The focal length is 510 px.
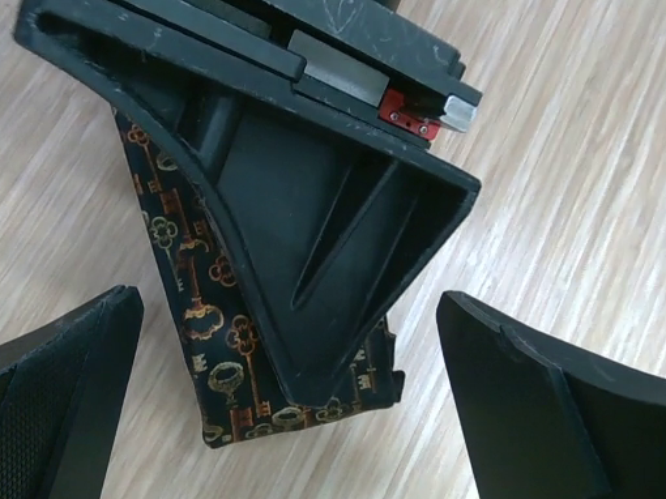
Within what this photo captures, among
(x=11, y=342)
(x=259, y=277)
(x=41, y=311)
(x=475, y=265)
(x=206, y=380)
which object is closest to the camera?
(x=11, y=342)

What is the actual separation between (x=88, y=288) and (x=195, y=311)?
0.066 meters

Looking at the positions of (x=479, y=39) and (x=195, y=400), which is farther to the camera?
(x=479, y=39)

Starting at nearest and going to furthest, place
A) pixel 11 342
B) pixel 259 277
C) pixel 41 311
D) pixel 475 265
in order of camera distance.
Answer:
pixel 11 342 < pixel 259 277 < pixel 41 311 < pixel 475 265

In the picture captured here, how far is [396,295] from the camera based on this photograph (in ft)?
0.451

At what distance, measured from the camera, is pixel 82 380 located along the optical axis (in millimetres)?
107

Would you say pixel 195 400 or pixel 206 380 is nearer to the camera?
pixel 206 380

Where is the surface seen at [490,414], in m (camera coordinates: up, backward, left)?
(-0.036, -0.115, -0.034)

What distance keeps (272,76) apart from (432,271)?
5.17 inches

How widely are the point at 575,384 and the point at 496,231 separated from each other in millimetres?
140

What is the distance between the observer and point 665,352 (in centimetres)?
21.8

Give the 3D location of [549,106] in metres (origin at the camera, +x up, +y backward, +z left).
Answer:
(0.063, -0.231, -0.096)

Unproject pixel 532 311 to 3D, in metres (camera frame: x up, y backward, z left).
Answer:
(-0.025, -0.212, -0.080)

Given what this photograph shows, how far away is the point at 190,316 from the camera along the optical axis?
0.480 feet

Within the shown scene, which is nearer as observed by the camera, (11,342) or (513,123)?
(11,342)

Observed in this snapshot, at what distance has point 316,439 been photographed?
19.1 centimetres

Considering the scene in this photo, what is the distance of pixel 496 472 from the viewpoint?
112 mm

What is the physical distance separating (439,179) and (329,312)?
0.151 feet

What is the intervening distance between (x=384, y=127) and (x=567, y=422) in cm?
7.7

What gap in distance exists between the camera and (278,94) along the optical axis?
9.7 centimetres

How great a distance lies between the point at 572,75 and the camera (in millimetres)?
236

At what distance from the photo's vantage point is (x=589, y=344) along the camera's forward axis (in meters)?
0.214

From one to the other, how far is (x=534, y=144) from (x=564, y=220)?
35mm
